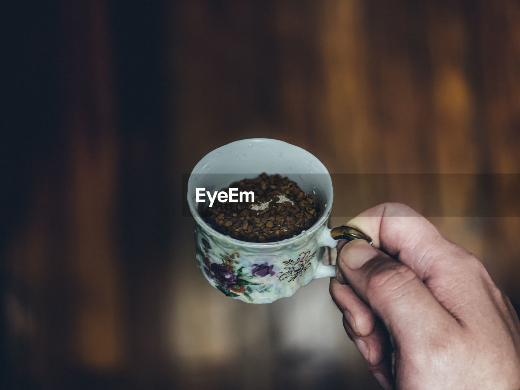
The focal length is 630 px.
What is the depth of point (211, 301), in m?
0.35
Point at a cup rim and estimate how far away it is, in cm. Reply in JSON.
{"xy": [259, 243], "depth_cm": 26.6}
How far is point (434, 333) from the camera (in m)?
0.27
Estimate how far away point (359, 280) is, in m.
0.29
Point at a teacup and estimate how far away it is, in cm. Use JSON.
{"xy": [264, 258], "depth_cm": 27.6}
